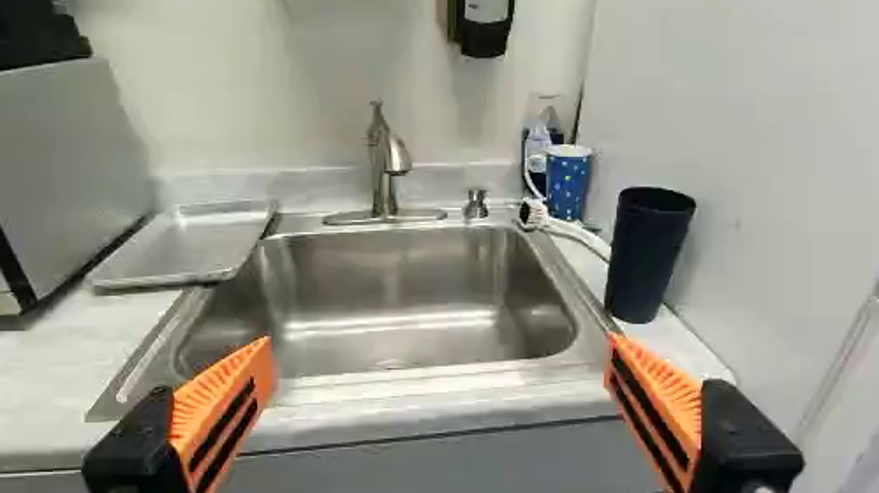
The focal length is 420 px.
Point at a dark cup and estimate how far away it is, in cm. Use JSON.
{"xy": [652, 215], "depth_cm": 49.5}
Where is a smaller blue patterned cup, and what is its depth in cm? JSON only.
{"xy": [569, 161], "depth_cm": 80.2}
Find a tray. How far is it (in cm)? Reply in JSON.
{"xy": [191, 245], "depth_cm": 77.7}
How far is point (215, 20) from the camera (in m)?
0.79
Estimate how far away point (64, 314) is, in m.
0.61
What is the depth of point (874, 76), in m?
0.33
